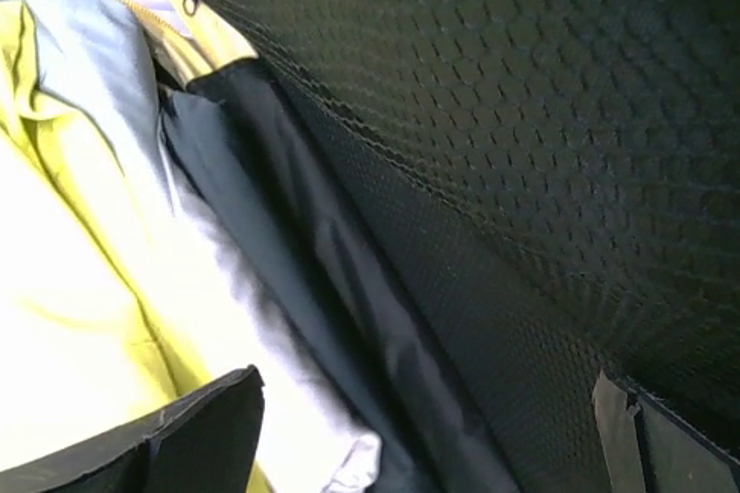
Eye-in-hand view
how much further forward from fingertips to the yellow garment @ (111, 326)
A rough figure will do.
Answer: The fingertips would come level with the yellow garment @ (111, 326) after a forward move of 6 centimetres.
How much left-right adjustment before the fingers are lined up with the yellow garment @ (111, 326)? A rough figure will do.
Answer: To be in line with the yellow garment @ (111, 326), the fingertips should slide 13 centimetres left.
